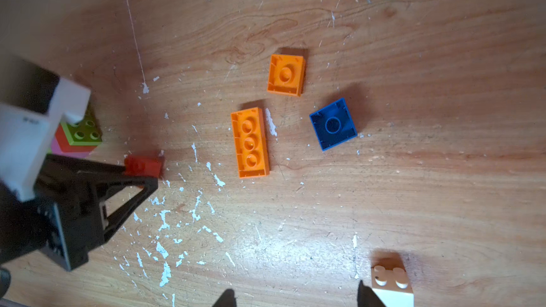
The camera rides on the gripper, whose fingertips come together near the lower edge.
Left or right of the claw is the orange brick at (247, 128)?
left
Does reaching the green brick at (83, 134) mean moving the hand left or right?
left
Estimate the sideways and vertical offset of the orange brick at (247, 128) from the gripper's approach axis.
left 5.3 centimetres, then up 3.2 centimetres
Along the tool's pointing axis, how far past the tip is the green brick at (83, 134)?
20.9 centimetres
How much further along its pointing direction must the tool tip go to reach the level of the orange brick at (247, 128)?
15.6 centimetres
